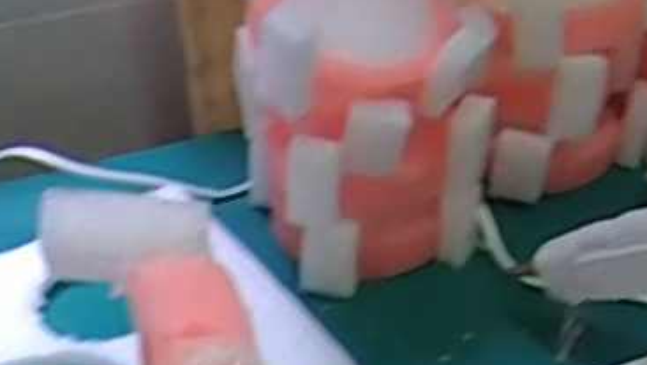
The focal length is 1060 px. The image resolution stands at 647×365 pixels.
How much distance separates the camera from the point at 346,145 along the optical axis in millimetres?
505

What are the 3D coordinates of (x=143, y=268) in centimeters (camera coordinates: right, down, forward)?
(-6.1, 2.9, 35.4)

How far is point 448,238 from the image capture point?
0.562 metres

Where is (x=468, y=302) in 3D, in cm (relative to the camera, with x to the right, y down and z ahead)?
(7.6, 6.3, 55.2)

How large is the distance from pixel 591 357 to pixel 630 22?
0.202 metres

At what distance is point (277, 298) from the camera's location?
0.516 m

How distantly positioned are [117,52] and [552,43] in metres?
0.320

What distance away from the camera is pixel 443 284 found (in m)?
0.563

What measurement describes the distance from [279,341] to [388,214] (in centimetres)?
8.9

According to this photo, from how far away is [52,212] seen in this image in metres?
0.364

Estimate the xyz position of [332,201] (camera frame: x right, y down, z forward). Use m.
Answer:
(0.004, 0.010, 0.521)

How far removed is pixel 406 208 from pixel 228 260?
0.096 metres

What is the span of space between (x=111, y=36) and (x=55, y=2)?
4.5cm

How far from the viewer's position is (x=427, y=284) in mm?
561

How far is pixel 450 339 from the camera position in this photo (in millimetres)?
527

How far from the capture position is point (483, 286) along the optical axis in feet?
1.833

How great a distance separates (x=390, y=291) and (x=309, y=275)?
46mm

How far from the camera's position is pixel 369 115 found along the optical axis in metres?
0.492
